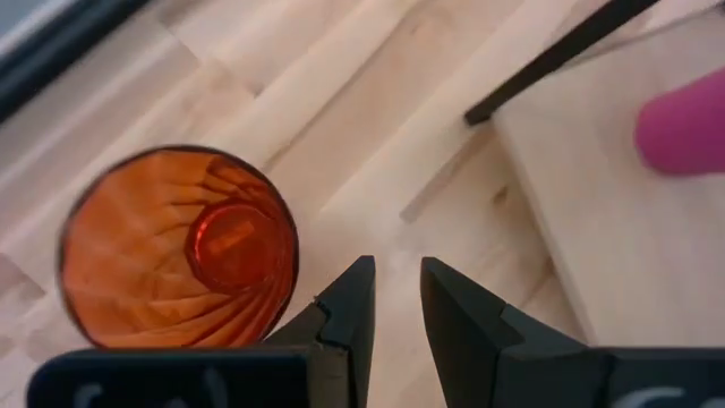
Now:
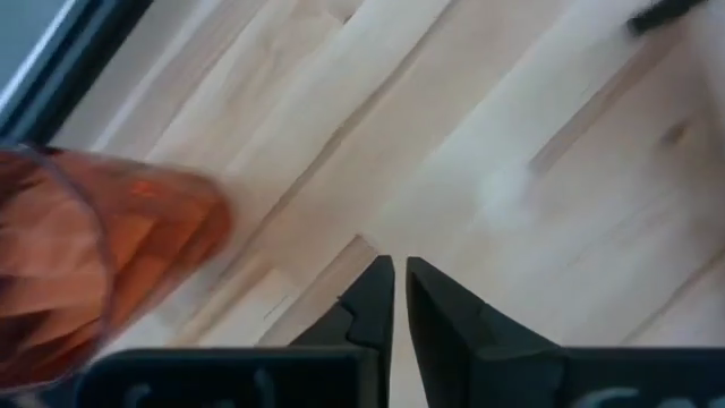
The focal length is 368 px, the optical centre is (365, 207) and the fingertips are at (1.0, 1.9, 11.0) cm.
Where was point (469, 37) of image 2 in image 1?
[356, 114]
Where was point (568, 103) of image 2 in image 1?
[427, 169]
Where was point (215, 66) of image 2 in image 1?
[134, 125]
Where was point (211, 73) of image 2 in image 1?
[129, 130]
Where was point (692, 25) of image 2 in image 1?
[497, 126]
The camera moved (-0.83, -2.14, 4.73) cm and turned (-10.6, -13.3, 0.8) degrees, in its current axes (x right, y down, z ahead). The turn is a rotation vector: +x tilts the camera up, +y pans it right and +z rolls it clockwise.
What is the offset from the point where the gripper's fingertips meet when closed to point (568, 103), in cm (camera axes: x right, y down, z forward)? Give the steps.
Same point in image 1: (427, 169)
Lens distortion: small
With the camera's turn undone = (427, 169) rotated by (10.6, 13.3, -0.8) degrees = (524, 91)
Parallax in x = 524 - 568 = -44 px
Pixels from centre = 524 - 365 = 159 px
Depth = (focal length * move right - pixels from centre * move ahead) / parallax = (368 * (-0.83) - 159 * 4.73) / (-44) = (-305.44 - 752.07) / (-44) = -1057.51 / (-44) = 24.0 cm
Right of the camera = (x - centre x) * depth / focal length = (568 - 365) * 24.0 / 368 = 13.2 cm
Down from the camera = (y - centre y) * depth / focal length = (103 - 207) * 24.0 / 368 = -6.8 cm
Offset = (right, down, depth) - fingertips = (13.2, -6.8, 24.0) - (1.0, 1.9, 11.0) = (12.2, -8.7, 13.0) cm
Would closing now pinch that exact spot? no
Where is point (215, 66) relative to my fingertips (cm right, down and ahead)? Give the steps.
Same point in image 1: (134, 125)
Lens distortion: small, but the parallax is too slight for a reliable depth
Depth ~ 24.9 cm
Right of the camera ~ -10.2 cm
Down from the camera ~ -9.7 cm
Offset = (right, down, depth) - fingertips = (-10.2, -9.7, 24.9) - (1.0, 1.9, 11.0) = (-11.2, -11.6, 13.9) cm
Would closing now pinch that exact spot? no
